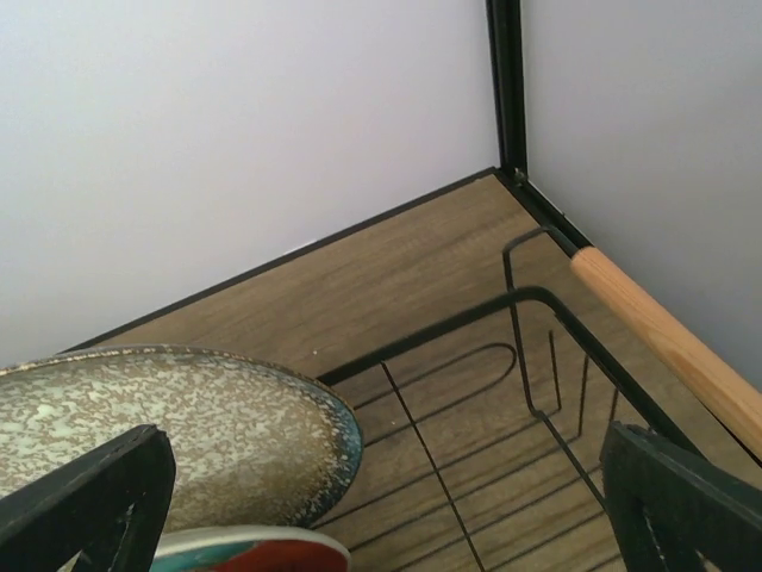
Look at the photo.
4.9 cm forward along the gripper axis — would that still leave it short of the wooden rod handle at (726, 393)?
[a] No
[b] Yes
b
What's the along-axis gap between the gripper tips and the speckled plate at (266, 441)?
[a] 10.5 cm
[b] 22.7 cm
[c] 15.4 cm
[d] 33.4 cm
c
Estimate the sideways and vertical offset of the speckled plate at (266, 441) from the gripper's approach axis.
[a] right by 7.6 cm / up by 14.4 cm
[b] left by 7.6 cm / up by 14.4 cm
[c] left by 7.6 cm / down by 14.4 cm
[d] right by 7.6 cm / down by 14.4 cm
c
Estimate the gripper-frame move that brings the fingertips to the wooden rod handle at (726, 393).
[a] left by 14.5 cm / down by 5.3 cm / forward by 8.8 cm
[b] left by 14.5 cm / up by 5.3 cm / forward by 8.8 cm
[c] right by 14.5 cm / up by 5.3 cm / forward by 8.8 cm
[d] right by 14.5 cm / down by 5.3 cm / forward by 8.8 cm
d
